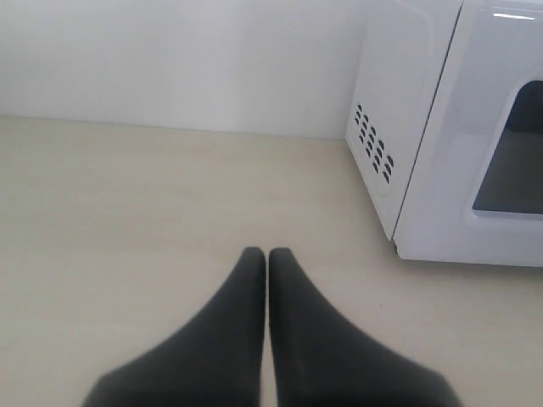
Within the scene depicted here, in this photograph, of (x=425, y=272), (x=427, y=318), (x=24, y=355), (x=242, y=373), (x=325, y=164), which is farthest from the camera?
(x=325, y=164)

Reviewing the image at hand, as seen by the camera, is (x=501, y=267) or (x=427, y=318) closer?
(x=427, y=318)

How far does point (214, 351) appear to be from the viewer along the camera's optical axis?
0.064 m

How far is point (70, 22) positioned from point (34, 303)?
0.397 meters

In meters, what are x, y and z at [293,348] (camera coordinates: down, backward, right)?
(0.026, -0.065, 0.004)

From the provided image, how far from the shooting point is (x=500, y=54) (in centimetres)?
29.8

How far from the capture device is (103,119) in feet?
2.093

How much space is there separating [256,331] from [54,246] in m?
0.377

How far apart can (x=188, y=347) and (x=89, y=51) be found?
0.607m

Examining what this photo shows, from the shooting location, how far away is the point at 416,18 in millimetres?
390

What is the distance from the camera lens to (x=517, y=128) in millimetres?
334

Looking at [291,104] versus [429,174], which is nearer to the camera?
[429,174]

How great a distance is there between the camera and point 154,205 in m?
0.464

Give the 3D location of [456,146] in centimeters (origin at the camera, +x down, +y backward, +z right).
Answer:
(-3.1, -33.7, 15.0)

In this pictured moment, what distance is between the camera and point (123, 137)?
2.002 feet

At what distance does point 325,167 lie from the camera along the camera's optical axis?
577 mm

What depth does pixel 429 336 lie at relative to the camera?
13.15 inches

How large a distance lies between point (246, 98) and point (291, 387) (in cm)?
57.9

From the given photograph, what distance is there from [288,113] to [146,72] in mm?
212

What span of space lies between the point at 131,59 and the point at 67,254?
314 millimetres

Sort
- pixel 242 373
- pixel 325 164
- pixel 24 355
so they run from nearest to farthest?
pixel 242 373 → pixel 24 355 → pixel 325 164

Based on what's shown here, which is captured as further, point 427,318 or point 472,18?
point 427,318

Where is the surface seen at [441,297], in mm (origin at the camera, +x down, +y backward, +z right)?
(100, -373, 152)
